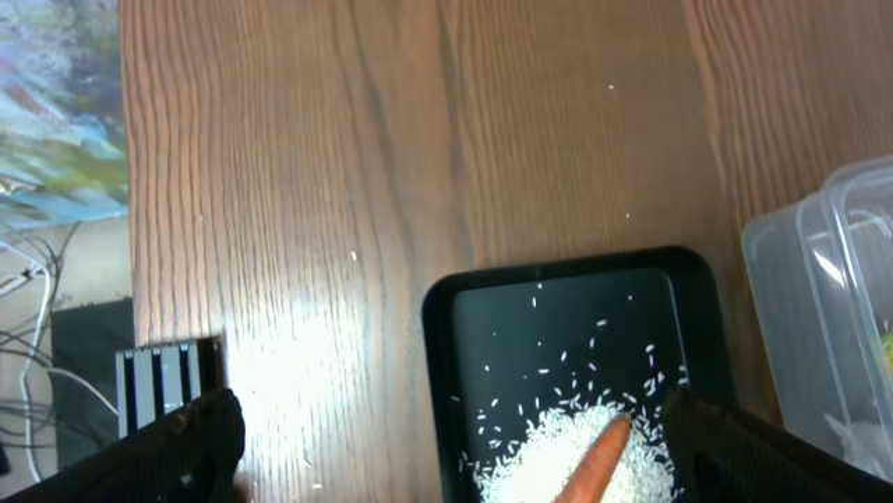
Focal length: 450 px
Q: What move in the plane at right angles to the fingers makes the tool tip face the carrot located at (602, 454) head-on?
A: The move is 9.9 cm to the right and 17.6 cm down.
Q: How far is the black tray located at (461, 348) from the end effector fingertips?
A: The fingertips are 23.0 cm from the black tray located at (461, 348).
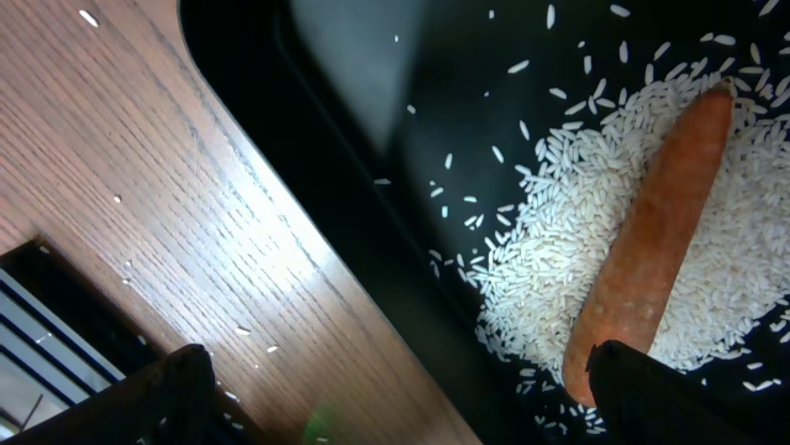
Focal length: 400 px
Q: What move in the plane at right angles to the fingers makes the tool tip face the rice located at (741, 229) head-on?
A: The move is 13.1 cm to the right and 0.4 cm up.
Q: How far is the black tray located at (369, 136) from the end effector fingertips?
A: The fingertips are 9.0 cm from the black tray located at (369, 136).
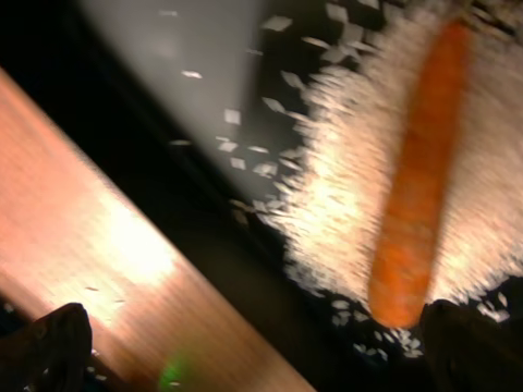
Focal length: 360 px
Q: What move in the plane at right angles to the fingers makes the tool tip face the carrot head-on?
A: The move is 6.3 cm to the right and 1.7 cm up.
